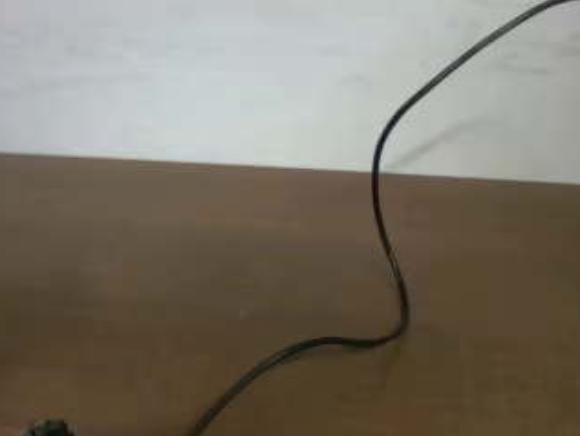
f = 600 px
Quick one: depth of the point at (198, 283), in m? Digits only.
0.463
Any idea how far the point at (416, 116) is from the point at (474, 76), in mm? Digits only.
71
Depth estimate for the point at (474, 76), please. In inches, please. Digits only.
22.7
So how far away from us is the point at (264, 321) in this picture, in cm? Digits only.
41.3
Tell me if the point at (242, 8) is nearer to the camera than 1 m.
yes
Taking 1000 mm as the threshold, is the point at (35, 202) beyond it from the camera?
no
